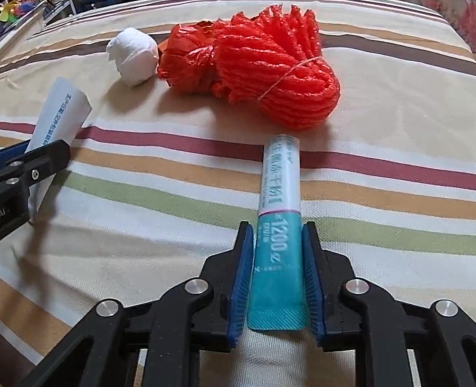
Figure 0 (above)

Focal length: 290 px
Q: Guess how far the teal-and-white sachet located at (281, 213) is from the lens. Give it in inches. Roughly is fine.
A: 5
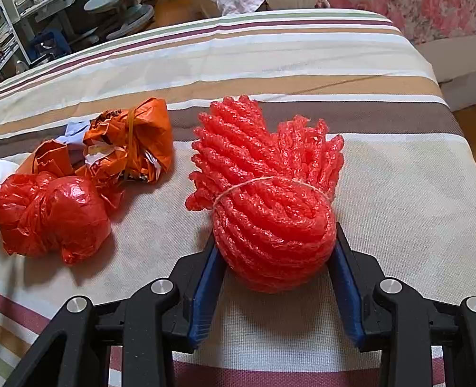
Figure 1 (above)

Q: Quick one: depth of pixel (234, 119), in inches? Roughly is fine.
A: 4
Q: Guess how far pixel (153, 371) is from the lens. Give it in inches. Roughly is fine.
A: 2
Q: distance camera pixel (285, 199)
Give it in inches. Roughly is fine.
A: 4
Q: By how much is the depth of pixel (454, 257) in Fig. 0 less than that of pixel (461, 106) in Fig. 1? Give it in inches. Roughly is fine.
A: 31
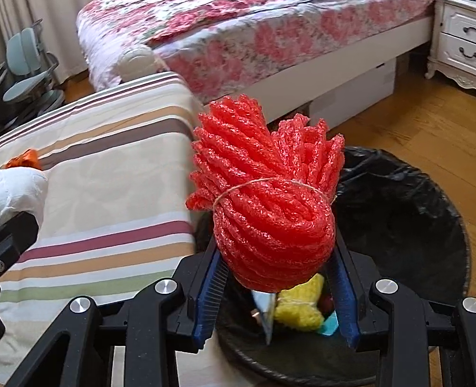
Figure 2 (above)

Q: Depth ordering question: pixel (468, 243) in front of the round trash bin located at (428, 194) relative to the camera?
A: Yes.
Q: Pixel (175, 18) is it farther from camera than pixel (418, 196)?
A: Yes.
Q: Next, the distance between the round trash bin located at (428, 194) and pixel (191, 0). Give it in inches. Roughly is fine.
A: 41
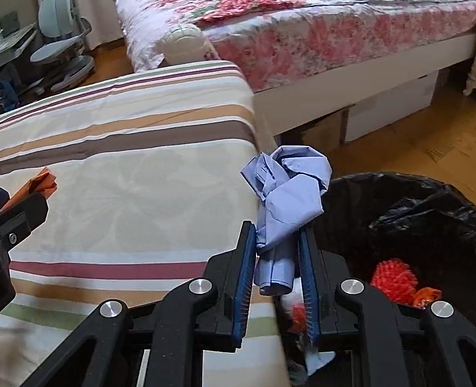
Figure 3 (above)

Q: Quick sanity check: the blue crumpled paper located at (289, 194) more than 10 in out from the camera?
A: No.
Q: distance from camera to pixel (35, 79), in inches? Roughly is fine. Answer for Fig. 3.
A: 83
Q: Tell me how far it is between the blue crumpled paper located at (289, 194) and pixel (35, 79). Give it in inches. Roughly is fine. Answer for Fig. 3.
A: 117
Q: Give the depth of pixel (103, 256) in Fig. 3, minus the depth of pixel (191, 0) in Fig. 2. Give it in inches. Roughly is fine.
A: -28
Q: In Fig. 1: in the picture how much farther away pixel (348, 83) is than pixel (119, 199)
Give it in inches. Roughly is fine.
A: 1
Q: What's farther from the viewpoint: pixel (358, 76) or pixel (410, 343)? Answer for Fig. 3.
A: pixel (358, 76)
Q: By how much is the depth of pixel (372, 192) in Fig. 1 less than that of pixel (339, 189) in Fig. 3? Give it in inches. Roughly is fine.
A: 7
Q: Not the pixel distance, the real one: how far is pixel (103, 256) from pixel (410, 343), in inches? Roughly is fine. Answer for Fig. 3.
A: 8
